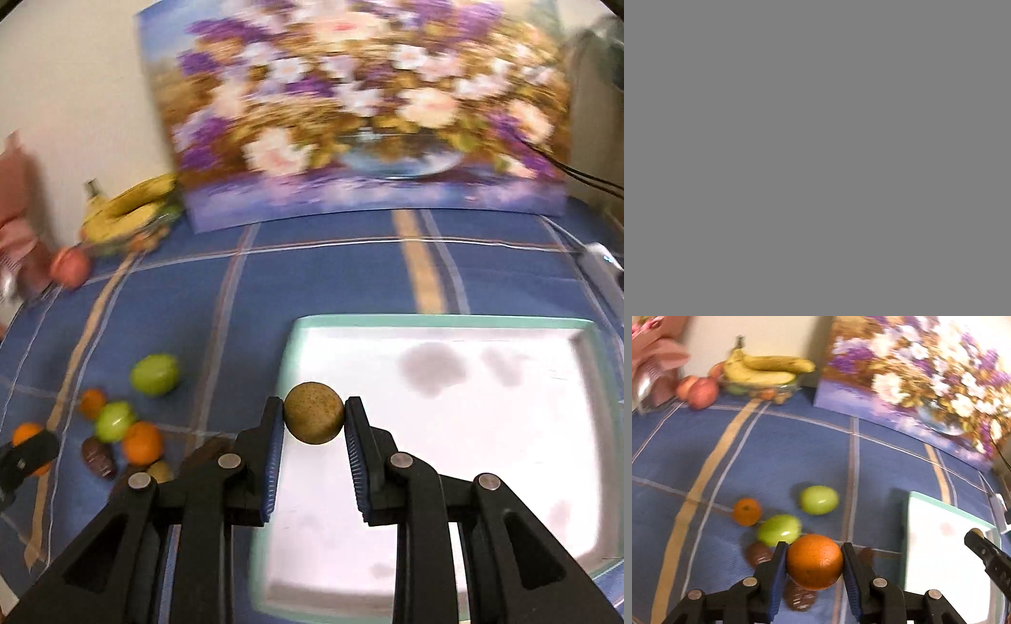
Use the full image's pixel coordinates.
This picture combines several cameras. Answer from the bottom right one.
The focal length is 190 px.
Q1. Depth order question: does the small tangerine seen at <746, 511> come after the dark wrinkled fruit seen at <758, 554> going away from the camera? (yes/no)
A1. Yes

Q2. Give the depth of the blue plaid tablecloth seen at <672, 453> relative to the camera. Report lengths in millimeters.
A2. I'd say 259 millimeters.

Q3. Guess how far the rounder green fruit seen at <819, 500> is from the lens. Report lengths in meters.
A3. It's roughly 0.23 meters from the lens.

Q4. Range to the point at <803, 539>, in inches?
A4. 4 inches.

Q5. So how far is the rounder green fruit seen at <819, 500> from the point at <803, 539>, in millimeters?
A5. 127 millimeters or so.

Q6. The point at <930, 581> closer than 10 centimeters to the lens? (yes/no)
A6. No

